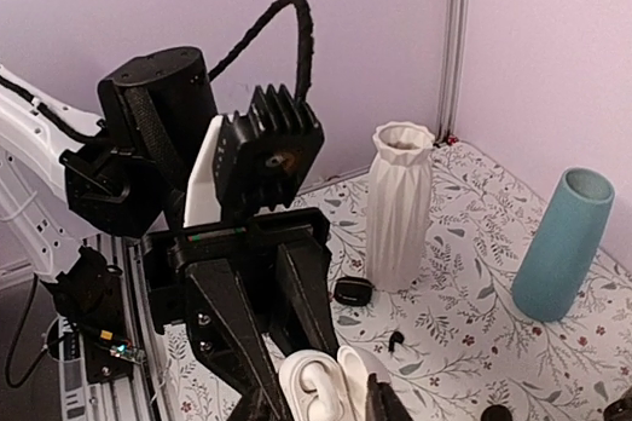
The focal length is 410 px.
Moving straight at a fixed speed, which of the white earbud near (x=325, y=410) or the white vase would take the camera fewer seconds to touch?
the white earbud
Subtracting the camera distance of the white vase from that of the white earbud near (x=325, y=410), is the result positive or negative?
negative
